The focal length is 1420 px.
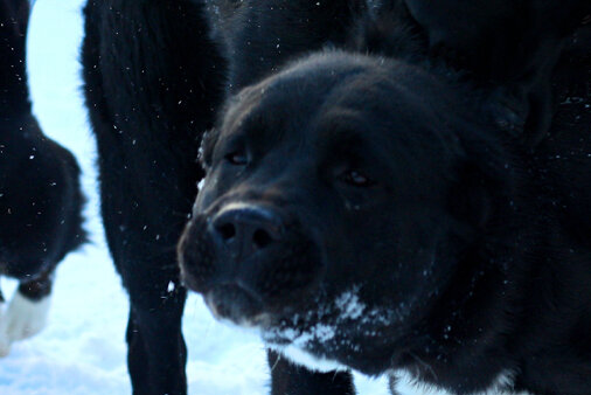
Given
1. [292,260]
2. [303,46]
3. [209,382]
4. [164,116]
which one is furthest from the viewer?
[209,382]

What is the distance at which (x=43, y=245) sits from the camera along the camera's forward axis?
4.92 metres

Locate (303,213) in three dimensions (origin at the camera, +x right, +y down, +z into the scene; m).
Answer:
(0.01, 0.02, 1.99)

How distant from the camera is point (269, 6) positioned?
2843mm

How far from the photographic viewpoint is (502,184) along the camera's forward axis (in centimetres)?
219

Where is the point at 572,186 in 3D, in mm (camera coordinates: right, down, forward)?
(450, -18, 2276)

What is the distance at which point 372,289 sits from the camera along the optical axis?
81.9 inches

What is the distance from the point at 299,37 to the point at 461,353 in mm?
821

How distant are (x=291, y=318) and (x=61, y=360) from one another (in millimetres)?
2901

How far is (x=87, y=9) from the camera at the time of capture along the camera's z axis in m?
3.85

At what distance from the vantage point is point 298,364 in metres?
2.55

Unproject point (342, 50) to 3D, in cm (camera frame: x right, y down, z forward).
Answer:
(8, -25, 246)

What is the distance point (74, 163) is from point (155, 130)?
176cm

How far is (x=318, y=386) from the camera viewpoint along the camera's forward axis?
2665 millimetres

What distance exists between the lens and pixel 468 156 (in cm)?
216

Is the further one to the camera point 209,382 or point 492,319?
point 209,382

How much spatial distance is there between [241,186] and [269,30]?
32.5 inches

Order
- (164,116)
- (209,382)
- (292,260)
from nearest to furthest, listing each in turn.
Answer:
(292,260)
(164,116)
(209,382)

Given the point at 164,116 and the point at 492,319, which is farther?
the point at 164,116

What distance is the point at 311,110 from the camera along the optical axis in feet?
6.92

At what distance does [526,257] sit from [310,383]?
62 centimetres

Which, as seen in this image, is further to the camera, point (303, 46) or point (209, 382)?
point (209, 382)

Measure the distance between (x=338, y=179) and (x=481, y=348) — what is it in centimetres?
40
